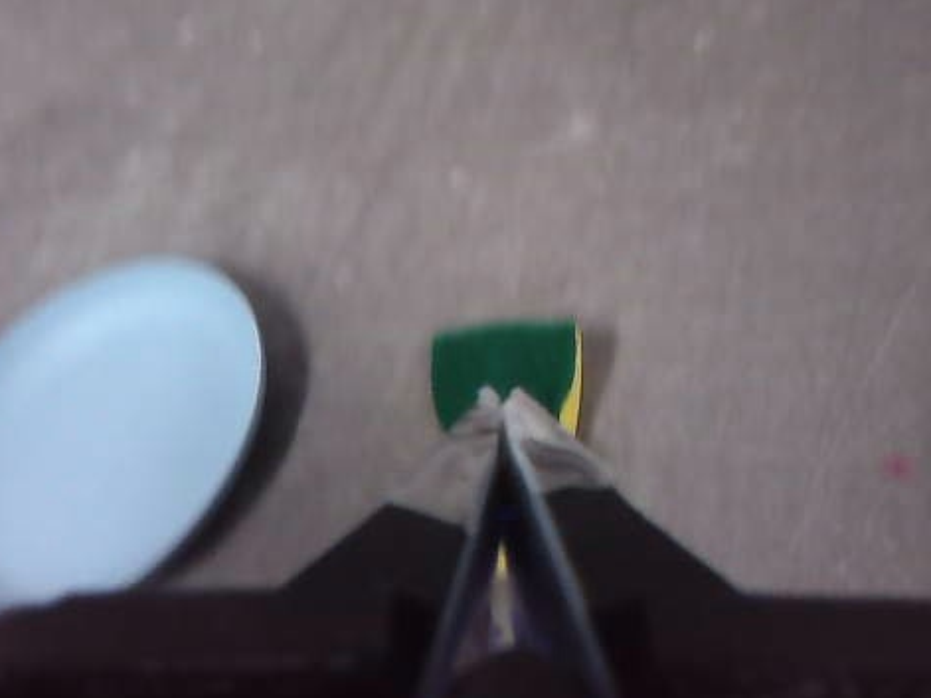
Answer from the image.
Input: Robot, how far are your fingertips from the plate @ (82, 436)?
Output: The gap is 41.8 centimeters.
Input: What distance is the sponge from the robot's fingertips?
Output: About 25.0 centimeters.
